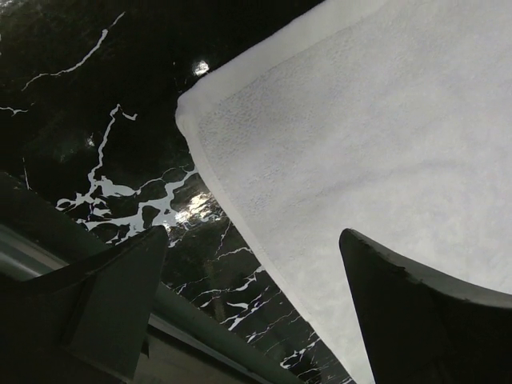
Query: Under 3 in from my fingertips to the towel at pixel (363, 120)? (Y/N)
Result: N
